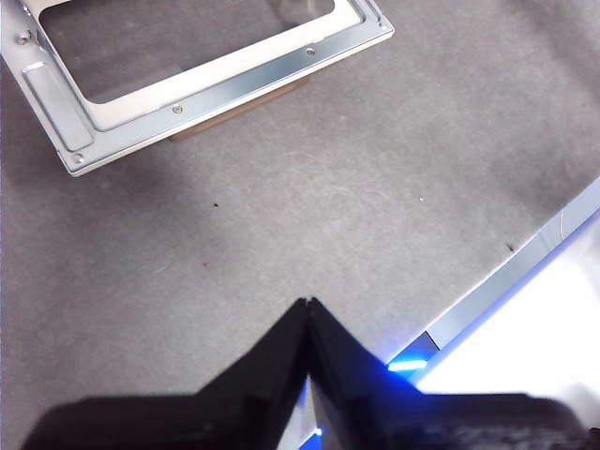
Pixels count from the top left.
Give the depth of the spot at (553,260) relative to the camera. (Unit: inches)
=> 16.2 inches
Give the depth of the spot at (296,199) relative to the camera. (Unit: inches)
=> 14.3 inches
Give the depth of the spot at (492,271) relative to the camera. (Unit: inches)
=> 15.4 inches
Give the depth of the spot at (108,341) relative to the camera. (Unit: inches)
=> 11.9 inches
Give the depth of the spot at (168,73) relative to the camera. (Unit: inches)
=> 14.3 inches
